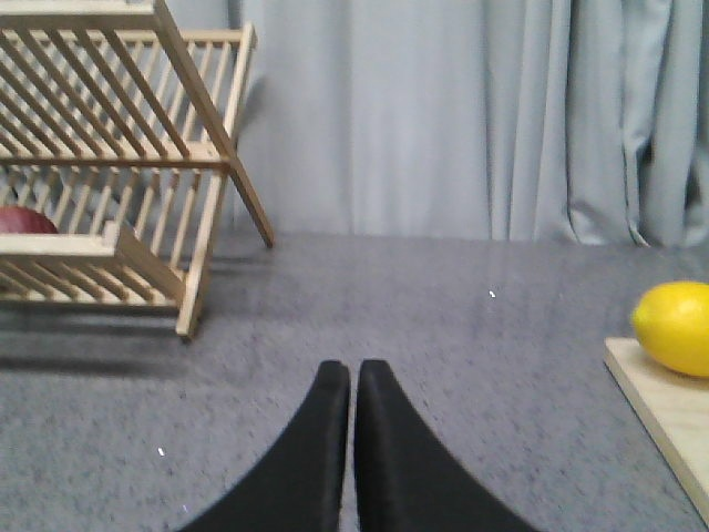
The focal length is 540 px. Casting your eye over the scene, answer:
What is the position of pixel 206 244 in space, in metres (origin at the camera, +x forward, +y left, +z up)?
(0.521, 0.142, -0.001)

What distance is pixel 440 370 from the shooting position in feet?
1.424

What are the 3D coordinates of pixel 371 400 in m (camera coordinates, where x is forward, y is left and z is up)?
(0.094, -0.003, -0.027)

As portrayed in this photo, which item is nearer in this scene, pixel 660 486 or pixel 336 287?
pixel 660 486

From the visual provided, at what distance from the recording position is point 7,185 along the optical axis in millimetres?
639

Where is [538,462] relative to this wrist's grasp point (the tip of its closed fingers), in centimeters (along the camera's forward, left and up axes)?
(21.5, -11.1, -9.9)

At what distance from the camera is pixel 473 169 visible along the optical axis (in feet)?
2.460

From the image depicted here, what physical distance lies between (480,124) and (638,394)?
44.9 cm

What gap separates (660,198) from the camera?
0.721 metres

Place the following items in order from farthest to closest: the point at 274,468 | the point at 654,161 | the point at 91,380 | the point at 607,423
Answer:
the point at 654,161, the point at 91,380, the point at 607,423, the point at 274,468

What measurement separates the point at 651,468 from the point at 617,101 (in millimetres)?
494

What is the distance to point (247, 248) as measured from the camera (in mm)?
731

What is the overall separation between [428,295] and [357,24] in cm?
39.4

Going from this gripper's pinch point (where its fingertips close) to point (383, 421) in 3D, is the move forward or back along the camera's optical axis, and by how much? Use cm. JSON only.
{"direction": "back", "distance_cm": 2.9}

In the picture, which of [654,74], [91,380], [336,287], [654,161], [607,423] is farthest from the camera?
[654,161]

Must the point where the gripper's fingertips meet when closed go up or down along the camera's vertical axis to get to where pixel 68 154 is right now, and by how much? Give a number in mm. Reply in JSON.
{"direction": "up", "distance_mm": 124}

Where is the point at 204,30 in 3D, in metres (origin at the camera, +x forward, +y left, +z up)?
(0.692, 0.190, 0.268)

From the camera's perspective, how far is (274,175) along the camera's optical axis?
0.784m

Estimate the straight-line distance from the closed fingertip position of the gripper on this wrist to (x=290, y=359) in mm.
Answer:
344

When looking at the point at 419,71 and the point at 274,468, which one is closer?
the point at 274,468

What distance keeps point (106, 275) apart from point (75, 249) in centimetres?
11.3

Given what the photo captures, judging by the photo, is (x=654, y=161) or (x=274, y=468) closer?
(x=274, y=468)

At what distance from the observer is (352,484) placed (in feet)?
0.358

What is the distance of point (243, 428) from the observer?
364 millimetres

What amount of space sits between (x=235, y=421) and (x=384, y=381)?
0.298 m

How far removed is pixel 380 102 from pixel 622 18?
12.21 inches

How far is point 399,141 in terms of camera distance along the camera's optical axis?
0.767 meters
